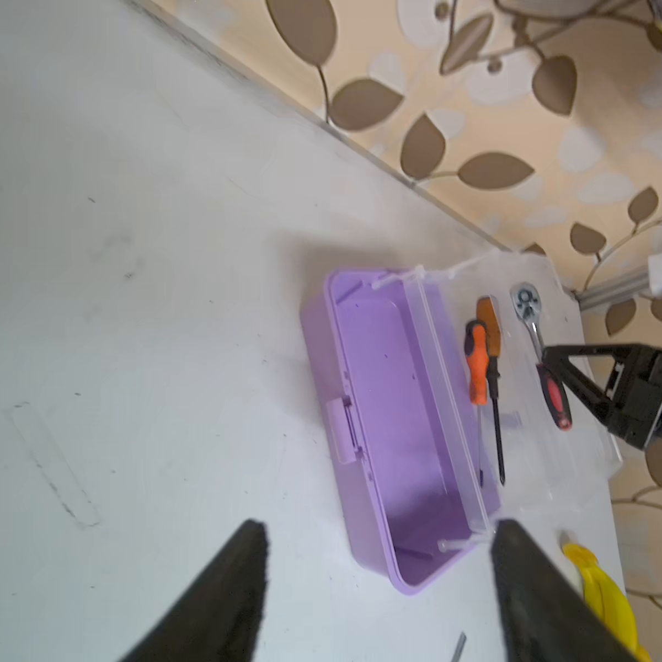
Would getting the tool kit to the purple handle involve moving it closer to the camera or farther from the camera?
closer
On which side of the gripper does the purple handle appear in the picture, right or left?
left
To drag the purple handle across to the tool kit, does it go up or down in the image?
up
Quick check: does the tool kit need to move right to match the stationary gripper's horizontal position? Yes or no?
No.
